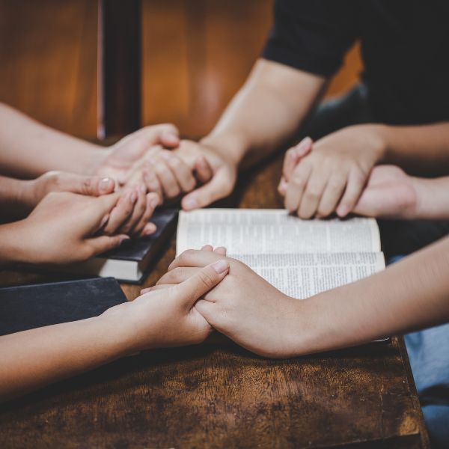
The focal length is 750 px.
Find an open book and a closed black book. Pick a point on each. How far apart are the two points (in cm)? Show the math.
Open book: pixel (287, 246), depth ~ 85.2 cm
Closed black book: pixel (130, 254), depth ~ 83.6 cm
Gap across the image ~ 17.6 cm
Depth gap = 85.2 - 83.6 = 1.6 cm
Total distance = sqrt(gap across the image**2 + depth gap**2) = sqrt(17.6**2 + 1.6**2) = 17.7 cm
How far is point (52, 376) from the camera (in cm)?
69.6
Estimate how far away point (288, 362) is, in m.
0.73
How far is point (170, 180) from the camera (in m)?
0.95
